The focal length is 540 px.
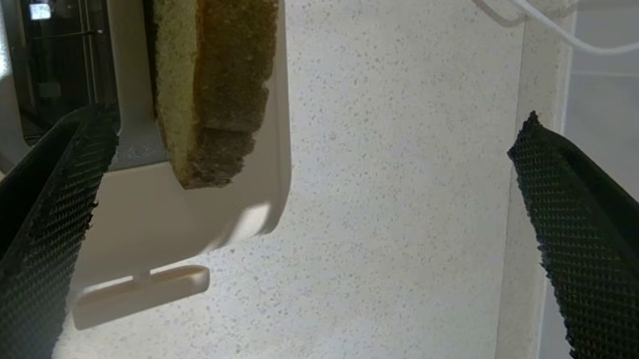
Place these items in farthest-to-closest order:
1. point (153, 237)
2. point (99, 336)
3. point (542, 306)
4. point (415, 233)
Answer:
point (542, 306) > point (415, 233) > point (99, 336) > point (153, 237)

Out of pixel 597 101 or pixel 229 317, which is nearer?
pixel 229 317

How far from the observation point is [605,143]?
0.551 meters

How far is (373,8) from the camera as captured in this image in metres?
0.451

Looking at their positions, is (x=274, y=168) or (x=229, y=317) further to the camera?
(x=229, y=317)

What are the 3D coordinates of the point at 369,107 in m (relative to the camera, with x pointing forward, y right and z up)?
(0.468, 0.041, 0.064)

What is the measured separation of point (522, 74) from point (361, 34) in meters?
0.227

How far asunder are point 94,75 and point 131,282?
8.3 centimetres

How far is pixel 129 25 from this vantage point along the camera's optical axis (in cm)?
15.5

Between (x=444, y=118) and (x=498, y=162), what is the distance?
0.343 feet

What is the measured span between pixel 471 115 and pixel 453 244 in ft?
0.445

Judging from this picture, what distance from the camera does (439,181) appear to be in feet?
1.784

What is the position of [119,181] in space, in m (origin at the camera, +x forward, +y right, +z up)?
(0.169, -0.067, -0.001)

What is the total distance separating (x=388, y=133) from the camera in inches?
19.22

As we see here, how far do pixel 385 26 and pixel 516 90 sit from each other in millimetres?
202

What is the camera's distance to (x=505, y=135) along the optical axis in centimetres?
59.4

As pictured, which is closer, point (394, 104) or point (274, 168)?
point (274, 168)

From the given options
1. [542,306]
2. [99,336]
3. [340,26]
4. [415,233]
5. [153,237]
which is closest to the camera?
[153,237]

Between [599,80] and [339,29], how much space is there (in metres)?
0.282

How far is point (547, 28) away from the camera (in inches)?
22.20

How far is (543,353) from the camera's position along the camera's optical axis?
25.71 inches

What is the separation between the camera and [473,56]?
1.765ft

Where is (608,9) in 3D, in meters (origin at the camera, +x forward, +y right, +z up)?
(0.528, 0.273, 0.163)
